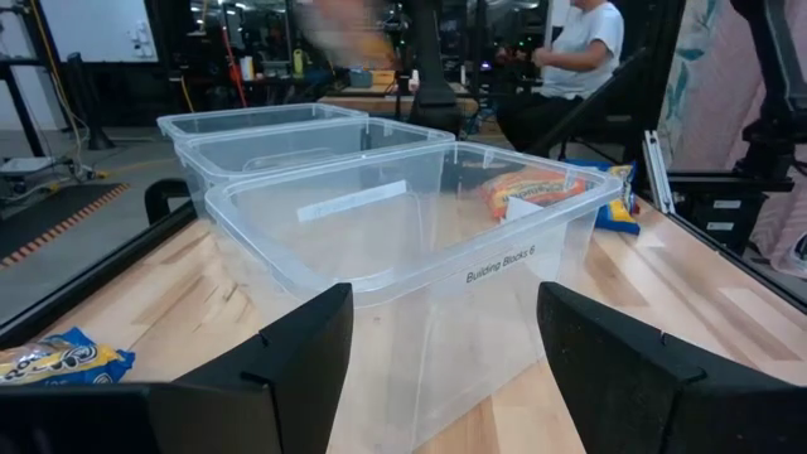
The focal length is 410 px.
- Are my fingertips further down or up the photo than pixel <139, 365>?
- up
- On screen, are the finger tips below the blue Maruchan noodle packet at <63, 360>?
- no
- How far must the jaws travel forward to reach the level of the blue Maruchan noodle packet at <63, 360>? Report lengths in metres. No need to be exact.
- 0.14m
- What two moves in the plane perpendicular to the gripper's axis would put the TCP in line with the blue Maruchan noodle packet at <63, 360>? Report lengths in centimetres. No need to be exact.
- 25cm to the left, 13cm down
